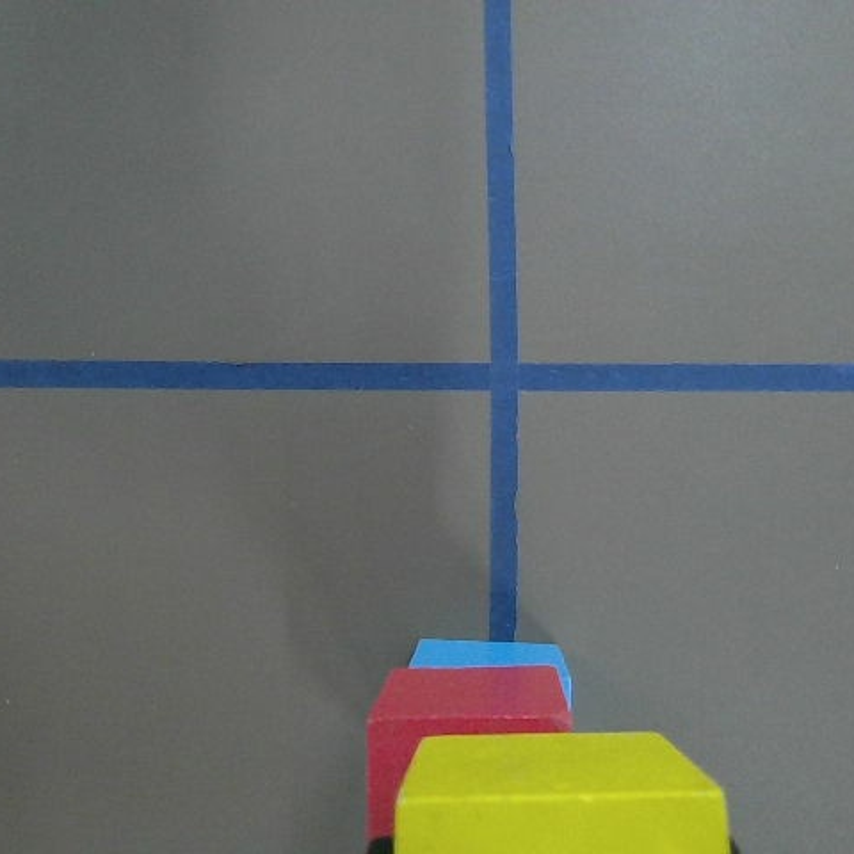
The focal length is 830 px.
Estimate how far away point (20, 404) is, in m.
0.294
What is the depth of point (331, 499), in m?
0.295
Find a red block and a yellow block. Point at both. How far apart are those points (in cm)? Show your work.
Red block: pixel (424, 701), depth ≈ 20.9 cm
Yellow block: pixel (561, 792), depth ≈ 13.8 cm
Difference across the image ≈ 3.0 cm
Depth difference = 20.9 - 13.8 = 7.1 cm
Straight-line distance = √(difference across the image² + depth difference²) = √(3.0² + 7.1²) = 7.7 cm
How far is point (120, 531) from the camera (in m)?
0.294
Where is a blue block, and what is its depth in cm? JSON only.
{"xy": [435, 653], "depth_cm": 28.0}
